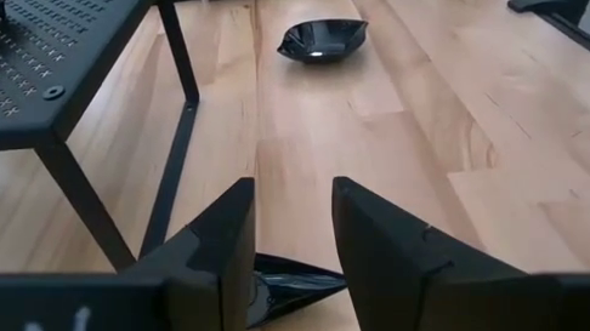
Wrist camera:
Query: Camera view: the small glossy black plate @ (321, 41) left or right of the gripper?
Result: Right.
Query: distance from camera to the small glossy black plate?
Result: About 0.437 m.
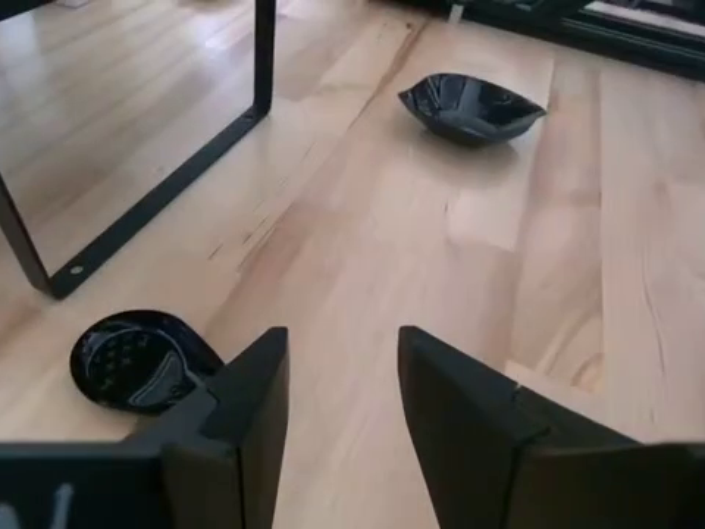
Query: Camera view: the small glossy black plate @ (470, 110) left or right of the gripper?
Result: Right.
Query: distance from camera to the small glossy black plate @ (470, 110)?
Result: About 0.360 m.
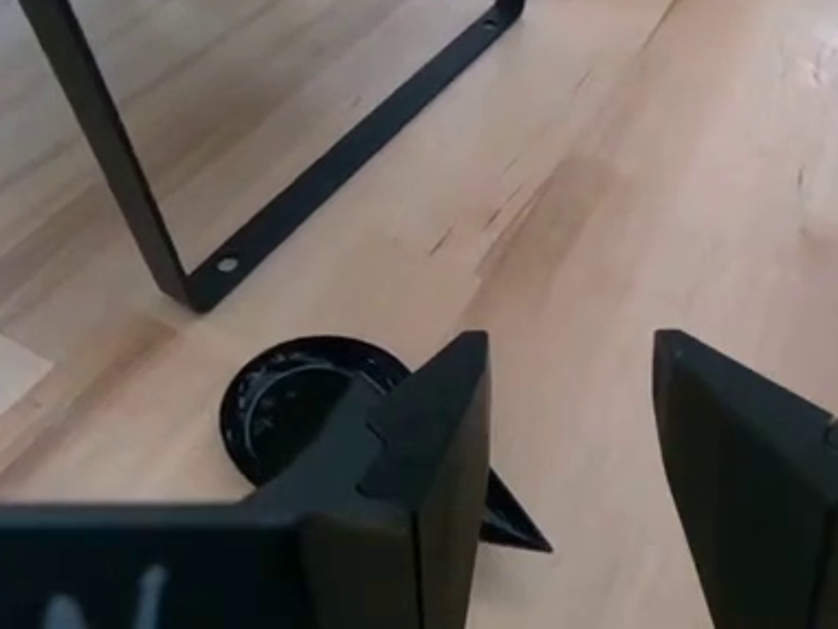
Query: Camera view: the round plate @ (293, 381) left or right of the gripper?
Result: Left.
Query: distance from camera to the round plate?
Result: About 0.201 m.
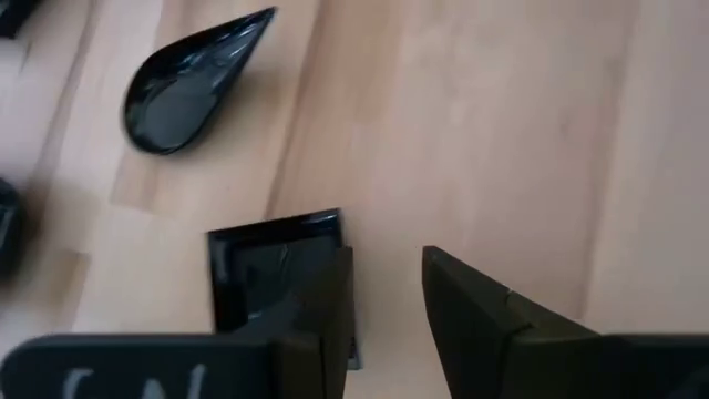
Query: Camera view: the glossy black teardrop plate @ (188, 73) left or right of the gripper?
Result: Left.
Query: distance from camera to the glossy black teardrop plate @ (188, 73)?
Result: About 0.177 m.
